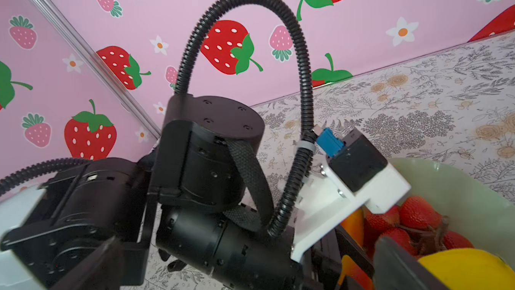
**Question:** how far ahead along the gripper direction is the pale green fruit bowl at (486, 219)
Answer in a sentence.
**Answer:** Only counting the approach direction, the pale green fruit bowl at (486, 219) is forward of the fingertip plane by 127 mm.

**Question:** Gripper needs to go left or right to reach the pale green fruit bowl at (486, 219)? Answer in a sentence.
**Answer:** To bring the tool in line with the pale green fruit bowl at (486, 219), nudge it right.

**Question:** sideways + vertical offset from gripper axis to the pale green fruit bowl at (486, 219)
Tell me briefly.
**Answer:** Shift 252 mm right and 132 mm down.

